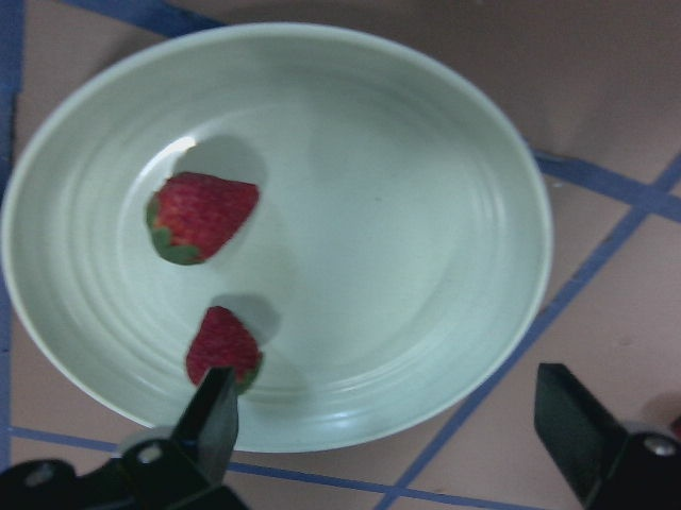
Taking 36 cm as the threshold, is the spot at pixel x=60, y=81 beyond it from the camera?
nope

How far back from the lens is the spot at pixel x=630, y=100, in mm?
Along the camera's viewing axis, the spot at pixel x=630, y=100 is 174 mm out.

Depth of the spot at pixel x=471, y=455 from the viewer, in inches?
The spot at pixel x=471, y=455 is at a depth of 12.0 in.

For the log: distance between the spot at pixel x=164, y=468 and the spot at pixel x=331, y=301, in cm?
The spot at pixel x=331, y=301 lies at a distance from the spot at pixel x=164, y=468 of about 12.5 cm.

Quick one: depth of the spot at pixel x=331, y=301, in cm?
The distance between the lens and the spot at pixel x=331, y=301 is 21.4 cm.

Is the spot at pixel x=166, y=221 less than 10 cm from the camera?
nope

